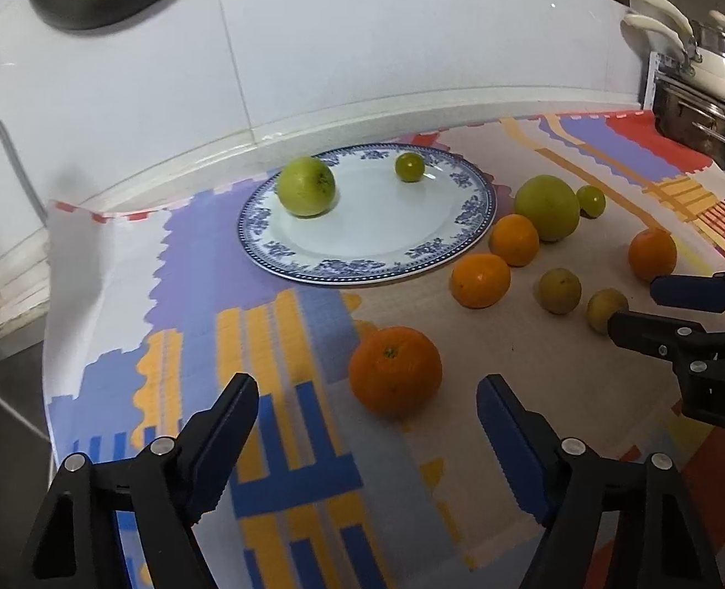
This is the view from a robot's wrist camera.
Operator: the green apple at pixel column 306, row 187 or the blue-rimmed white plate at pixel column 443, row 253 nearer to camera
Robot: the blue-rimmed white plate
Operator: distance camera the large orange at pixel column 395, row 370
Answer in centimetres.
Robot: 13.7 cm
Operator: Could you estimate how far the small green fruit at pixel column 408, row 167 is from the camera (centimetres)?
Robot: 29.4 cm
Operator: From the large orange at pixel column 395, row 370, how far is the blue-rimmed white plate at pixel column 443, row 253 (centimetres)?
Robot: 10.3 cm
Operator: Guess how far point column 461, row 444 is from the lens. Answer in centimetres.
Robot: 13.9 cm
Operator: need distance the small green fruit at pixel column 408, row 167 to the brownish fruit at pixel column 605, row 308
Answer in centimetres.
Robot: 20.9 cm
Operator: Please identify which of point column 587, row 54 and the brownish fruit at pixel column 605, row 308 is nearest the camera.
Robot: the brownish fruit at pixel column 605, row 308
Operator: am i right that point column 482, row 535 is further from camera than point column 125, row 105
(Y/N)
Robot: N
